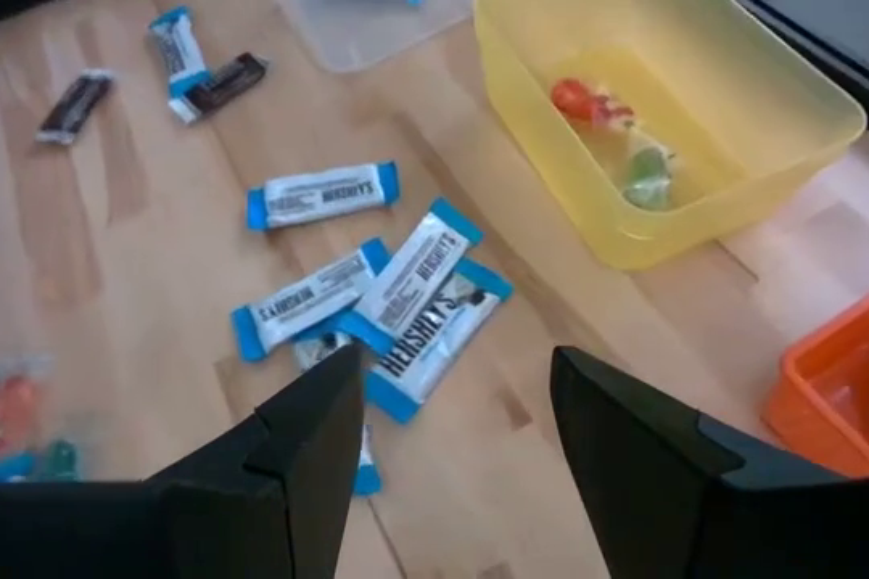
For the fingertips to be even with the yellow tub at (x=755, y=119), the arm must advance 212 mm.
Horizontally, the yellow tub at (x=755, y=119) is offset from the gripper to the right.
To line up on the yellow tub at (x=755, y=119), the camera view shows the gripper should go up.
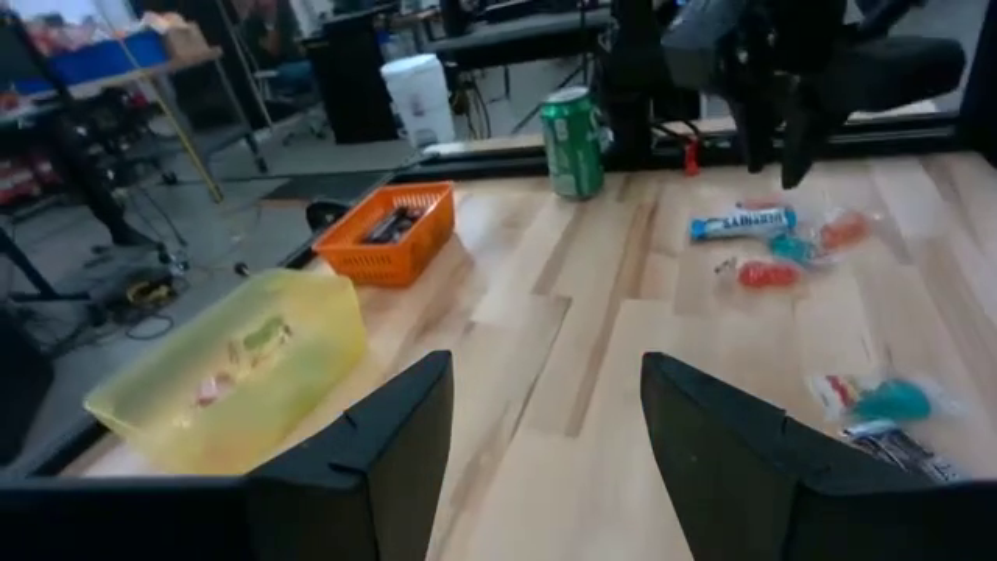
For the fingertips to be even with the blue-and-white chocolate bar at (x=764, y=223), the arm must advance 367 mm.
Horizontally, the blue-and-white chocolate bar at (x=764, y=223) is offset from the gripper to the right.
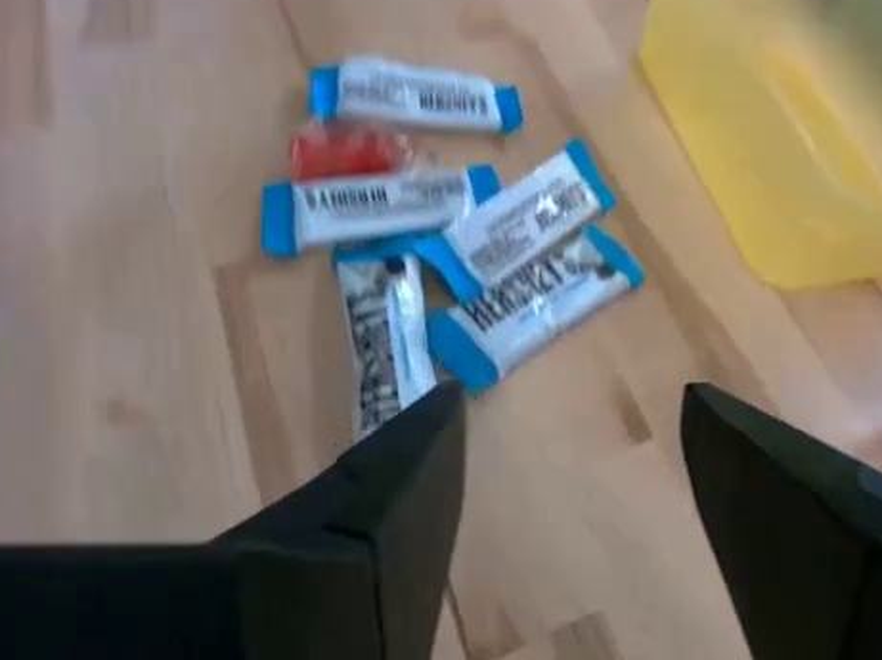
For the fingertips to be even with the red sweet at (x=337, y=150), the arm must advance 154 mm.
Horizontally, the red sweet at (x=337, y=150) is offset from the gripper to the left.
